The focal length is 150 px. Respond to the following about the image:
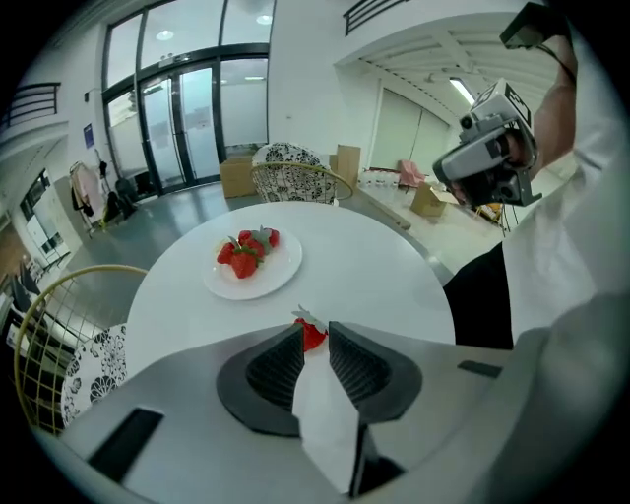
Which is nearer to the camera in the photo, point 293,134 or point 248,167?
point 248,167

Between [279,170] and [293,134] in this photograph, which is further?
[293,134]

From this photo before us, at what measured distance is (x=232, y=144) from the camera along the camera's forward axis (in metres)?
2.351

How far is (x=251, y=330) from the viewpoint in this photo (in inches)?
5.51

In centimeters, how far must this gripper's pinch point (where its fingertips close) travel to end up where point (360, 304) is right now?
7.6

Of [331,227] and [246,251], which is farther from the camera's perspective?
[331,227]

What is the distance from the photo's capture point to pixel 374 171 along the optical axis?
342.7cm

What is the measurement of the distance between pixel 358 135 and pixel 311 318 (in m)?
3.920

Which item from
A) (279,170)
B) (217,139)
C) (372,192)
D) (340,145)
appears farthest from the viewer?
(372,192)

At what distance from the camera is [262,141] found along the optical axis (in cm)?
253.6

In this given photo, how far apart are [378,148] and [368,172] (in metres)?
0.779

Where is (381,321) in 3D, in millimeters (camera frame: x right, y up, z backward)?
(73, -81, -153)

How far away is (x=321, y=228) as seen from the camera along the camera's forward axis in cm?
29.5

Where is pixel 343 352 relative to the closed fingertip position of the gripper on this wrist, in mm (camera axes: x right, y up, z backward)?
(9, -15, 23)

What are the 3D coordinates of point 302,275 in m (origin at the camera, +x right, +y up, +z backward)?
(-0.021, -0.034, -0.203)

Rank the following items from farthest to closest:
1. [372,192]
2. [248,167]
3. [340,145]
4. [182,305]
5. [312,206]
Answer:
[372,192], [340,145], [248,167], [312,206], [182,305]

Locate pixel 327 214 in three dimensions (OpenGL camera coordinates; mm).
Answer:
(23, 87, -346)

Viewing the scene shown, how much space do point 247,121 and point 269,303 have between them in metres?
3.520

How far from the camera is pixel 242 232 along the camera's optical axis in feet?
0.733

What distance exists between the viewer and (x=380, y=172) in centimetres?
349.7

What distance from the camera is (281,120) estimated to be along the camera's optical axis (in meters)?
2.222

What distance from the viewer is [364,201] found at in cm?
243.0

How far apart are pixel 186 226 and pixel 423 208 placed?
13.390 ft

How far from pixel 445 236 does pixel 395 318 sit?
2946 millimetres

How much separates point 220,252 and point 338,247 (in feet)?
0.607

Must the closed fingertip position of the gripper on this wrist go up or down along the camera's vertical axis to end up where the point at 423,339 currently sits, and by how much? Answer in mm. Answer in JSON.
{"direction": "down", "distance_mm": 47}

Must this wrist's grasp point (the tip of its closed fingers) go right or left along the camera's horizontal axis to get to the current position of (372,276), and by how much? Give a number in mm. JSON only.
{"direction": "right", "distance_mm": 71}
